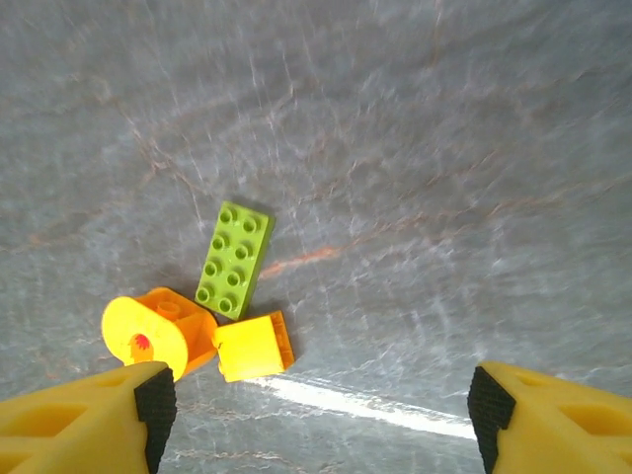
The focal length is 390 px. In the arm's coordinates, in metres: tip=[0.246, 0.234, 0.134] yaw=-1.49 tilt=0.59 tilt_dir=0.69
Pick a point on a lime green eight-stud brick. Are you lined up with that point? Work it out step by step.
Lime green eight-stud brick: at (233, 261)
Going straight down, the gripper lands at: (401, 306)
Gap right in the image ≈ -0.094 m
Gap up in the image ≈ 0.023 m
Image right, in the arm's axes = (cos(yaw), sin(yaw)) = (cos(-1.49), sin(-1.49)) = (0.081, -0.997)
Image up, in the arm's axes = (-sin(yaw), cos(yaw)) = (0.997, 0.081)
Move = gap right × image right + gap up × image up = -0.094 × (0.081, -0.997) + 0.023 × (0.997, 0.081) = (0.015, 0.096) m
Goal = tip + move = (0.246, 0.234) + (0.015, 0.096) = (0.261, 0.330) m
Distance to move = √(0.015² + 0.096²) = 0.097 m
Lined up (within 0.02 m)? 0.097 ≥ 0.02, so no
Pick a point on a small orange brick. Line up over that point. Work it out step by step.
Small orange brick: at (254, 346)
Going straight down, the gripper lands at: (401, 306)
Gap right in the image ≈ -0.077 m
Gap up in the image ≈ -0.024 m
Image right, in the arm's axes = (cos(yaw), sin(yaw)) = (cos(-1.49), sin(-1.49)) = (0.081, -0.997)
Image up, in the arm's axes = (-sin(yaw), cos(yaw)) = (0.997, 0.081)
Move = gap right × image right + gap up × image up = -0.077 × (0.081, -0.997) + (-0.024) × (0.997, 0.081) = (-0.030, 0.075) m
Goal = tip + move = (0.246, 0.234) + (-0.030, 0.075) = (0.216, 0.309) m
Distance to move = √((-0.030)² + 0.075²) = 0.081 m
Lined up before moving (within 0.02 m)? 0.081 ≥ 0.02, so no
